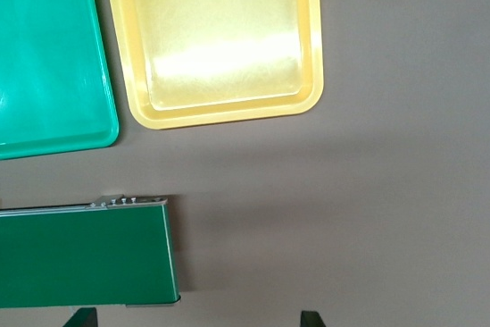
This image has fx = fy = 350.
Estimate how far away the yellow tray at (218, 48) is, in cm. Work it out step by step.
Physical size ≈ 26.6 cm
Edge pixels: (119, 53), (321, 46)
Apparent size = √((321 − 119)² + (53 − 46)²) = 202 px
Distance from the camera = focal length × physical size ÷ apparent size = 350 × 26.6 ÷ 202 = 46.1 cm
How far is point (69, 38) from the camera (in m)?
0.49
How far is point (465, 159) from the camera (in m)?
0.49
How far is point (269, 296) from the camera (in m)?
0.57
